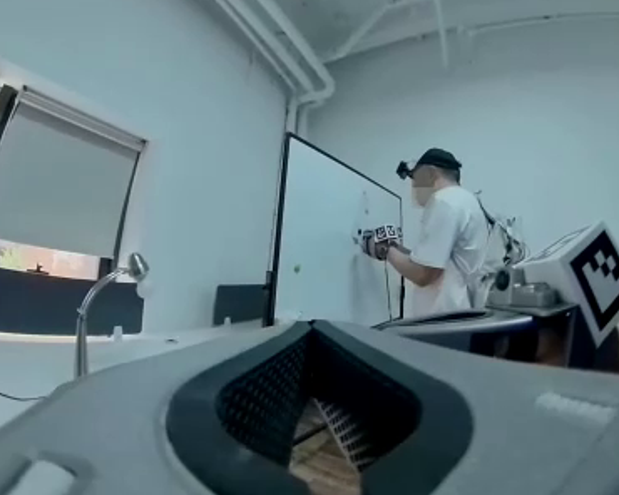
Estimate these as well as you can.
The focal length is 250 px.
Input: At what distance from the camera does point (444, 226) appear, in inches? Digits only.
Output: 34
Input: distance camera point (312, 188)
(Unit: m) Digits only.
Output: 1.08
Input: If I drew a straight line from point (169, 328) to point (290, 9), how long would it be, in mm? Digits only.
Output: 2759
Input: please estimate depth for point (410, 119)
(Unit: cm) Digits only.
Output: 187
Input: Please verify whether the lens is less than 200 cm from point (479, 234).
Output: yes
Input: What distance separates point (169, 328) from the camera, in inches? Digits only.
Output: 50
